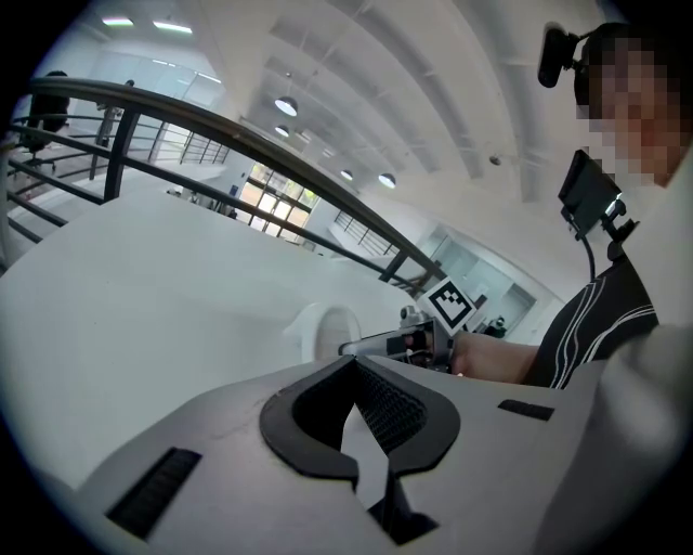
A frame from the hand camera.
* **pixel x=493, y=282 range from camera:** 4.1 m
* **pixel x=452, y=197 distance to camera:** 3.9 m
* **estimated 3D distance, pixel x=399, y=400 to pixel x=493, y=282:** 6.0 m
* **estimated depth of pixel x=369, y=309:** 0.5 m
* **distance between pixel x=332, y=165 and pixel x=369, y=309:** 7.1 m
